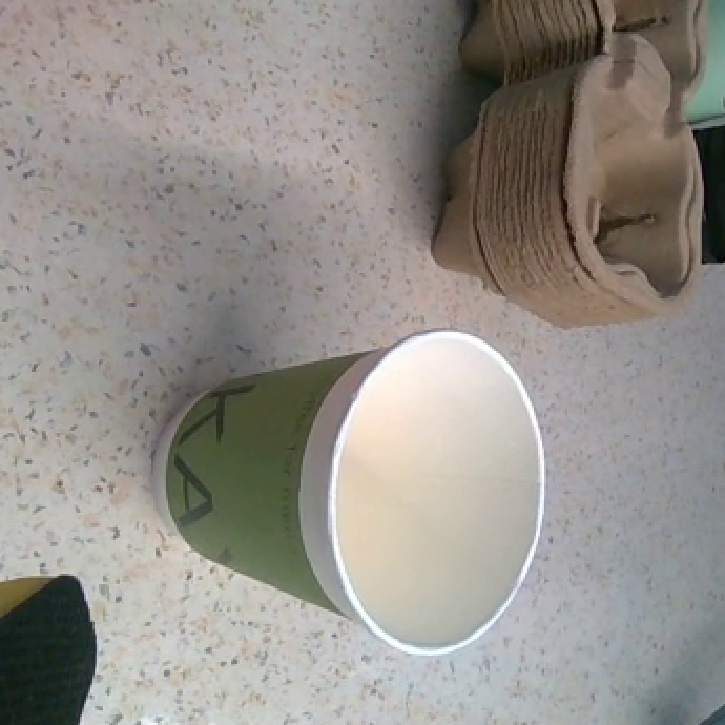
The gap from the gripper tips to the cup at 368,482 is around 0.20 meters.
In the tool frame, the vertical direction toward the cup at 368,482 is down.
